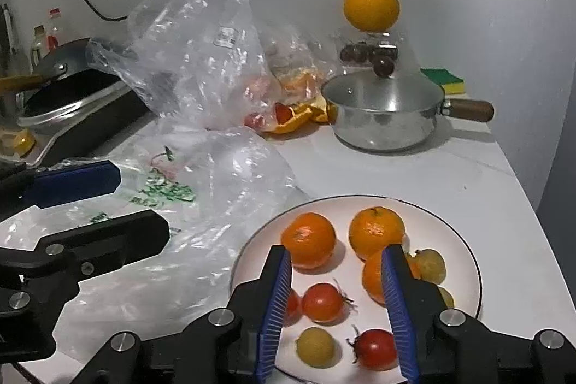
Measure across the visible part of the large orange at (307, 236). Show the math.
True size ~ 4.1 cm
Endpoints: (297, 217), (323, 264)
Size in pixels = sqrt((323 - 297)**2 + (264 - 217)**2) = 54 px
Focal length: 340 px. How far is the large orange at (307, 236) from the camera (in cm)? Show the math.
Depth = focal length * true size / size in pixels = 340 * 4.1 / 54 = 25.8 cm
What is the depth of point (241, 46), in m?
0.440
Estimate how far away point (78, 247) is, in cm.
9.0
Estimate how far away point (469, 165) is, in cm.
39.5
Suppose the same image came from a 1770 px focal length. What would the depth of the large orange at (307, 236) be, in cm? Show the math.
Depth = focal length * true size / size in pixels = 1770 * 4.1 / 54 = 134.4 cm
